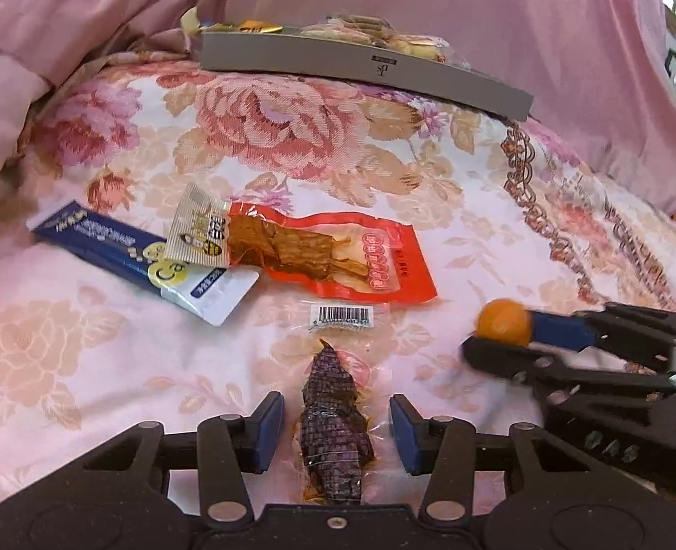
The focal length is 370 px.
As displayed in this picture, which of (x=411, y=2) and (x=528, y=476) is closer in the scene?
(x=528, y=476)

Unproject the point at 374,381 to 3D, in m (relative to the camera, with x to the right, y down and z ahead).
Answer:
(0.018, 0.052, 0.177)

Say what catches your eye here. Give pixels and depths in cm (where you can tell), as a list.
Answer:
- shallow grey rectangular box [358,68]: 30.3 cm
- clear wrapper [333,426]

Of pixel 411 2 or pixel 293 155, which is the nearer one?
pixel 293 155

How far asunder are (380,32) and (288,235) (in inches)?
9.71

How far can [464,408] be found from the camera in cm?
17.1

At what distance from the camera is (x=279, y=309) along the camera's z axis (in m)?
0.199

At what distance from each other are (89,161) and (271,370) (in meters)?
0.229

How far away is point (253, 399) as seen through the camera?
0.157m

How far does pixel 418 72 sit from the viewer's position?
1.018ft

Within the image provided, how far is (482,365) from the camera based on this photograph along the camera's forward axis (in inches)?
6.45

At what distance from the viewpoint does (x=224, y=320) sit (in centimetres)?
17.2

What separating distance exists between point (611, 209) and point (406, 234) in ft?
1.135

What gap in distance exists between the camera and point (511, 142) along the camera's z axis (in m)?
0.354

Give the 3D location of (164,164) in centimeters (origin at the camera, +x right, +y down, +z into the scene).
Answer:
(-13.3, -8.8, 25.8)

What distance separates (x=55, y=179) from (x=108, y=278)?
0.432ft

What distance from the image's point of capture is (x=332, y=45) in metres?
0.284

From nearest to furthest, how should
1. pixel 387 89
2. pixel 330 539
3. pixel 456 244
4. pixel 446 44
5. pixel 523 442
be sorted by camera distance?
1. pixel 330 539
2. pixel 523 442
3. pixel 456 244
4. pixel 387 89
5. pixel 446 44
